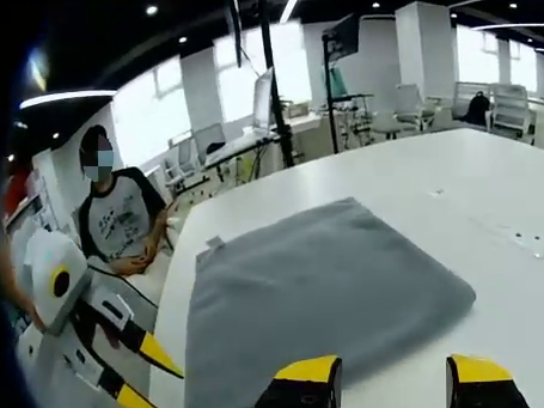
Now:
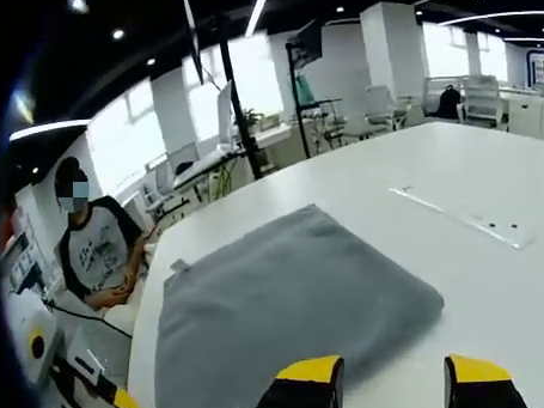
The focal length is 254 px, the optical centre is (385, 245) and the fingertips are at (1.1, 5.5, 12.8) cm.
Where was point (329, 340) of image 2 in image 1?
[365, 327]
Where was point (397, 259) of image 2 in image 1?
[436, 257]
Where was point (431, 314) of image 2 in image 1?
[462, 307]
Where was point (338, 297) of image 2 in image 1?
[380, 286]
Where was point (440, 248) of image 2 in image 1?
[471, 250]
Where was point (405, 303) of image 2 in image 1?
[443, 297]
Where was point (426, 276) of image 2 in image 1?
[459, 275]
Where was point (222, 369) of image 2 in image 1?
[259, 345]
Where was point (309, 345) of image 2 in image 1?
[344, 330]
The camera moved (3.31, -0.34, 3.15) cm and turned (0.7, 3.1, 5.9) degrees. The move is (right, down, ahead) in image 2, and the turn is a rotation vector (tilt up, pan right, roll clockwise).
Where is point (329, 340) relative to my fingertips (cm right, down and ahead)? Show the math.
Match in image 1: (365, 327)
Lens distortion: too large to triangulate
Estimated depth: about 23.5 cm
Right of the camera: about -5.5 cm
Down from the camera: about 9.4 cm
Offset = (right, down, depth) - fingertips = (-5.5, 9.4, 23.5) - (1.1, 5.5, 12.8) = (-6.6, 3.9, 10.7) cm
Between the fingers? no
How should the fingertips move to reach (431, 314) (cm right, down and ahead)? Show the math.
Match in image 1: (462, 307)
Lens distortion: too large to triangulate
Estimated depth: about 24.3 cm
Right of the camera: about 4.6 cm
Down from the camera: about 6.8 cm
Offset = (right, down, depth) - fingertips = (4.6, 6.8, 24.3) - (1.1, 5.5, 12.8) = (3.5, 1.3, 11.5) cm
Between the fingers? no
